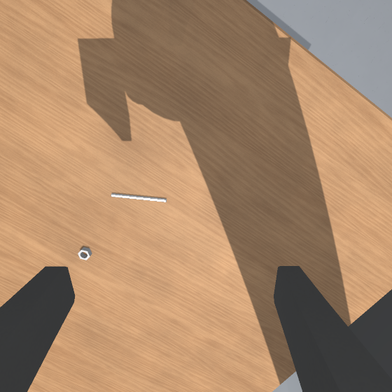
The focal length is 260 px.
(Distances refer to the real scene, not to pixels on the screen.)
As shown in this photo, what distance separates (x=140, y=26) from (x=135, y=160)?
93mm

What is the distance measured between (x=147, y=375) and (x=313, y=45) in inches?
40.21

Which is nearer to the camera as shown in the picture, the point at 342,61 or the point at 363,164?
the point at 363,164

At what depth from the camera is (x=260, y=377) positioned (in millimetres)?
280

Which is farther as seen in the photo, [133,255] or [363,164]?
[133,255]

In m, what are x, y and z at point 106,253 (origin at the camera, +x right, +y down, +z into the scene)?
(-0.082, 0.052, 0.237)

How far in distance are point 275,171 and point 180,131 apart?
8.0 cm

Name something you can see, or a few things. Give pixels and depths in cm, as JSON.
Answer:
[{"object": "nut", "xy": [83, 255], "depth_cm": 23.6}]

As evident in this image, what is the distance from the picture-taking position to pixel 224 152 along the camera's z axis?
20.2 cm

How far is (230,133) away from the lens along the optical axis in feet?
0.646

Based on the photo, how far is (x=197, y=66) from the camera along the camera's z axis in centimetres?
18.3

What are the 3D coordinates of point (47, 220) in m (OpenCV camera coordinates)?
(-0.131, 0.021, 0.228)

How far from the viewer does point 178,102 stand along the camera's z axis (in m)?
0.191

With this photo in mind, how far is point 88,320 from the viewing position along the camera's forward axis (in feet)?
0.867

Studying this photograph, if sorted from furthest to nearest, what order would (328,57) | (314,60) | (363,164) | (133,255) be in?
(328,57), (133,255), (363,164), (314,60)

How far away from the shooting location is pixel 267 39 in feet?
0.575

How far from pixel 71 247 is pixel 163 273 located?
87 mm

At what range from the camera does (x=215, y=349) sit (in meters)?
0.270
